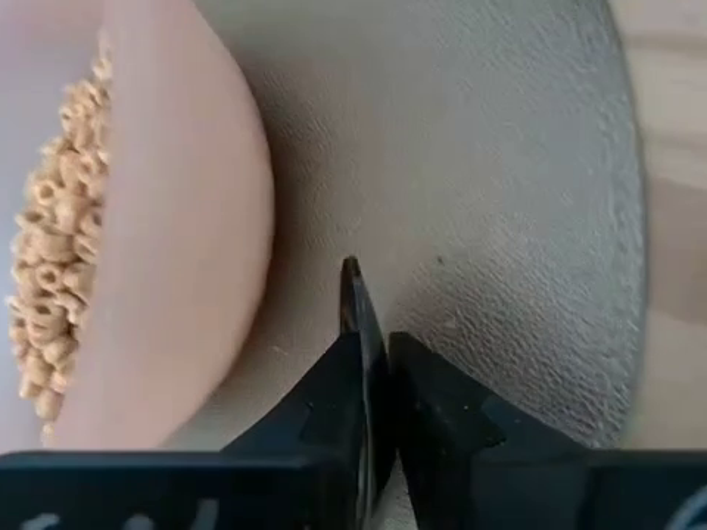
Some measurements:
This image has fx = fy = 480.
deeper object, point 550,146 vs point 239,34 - point 239,34
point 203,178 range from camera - 99 mm
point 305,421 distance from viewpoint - 65 mm
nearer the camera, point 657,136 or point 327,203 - point 657,136
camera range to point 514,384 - 105 mm
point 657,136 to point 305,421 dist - 87 mm
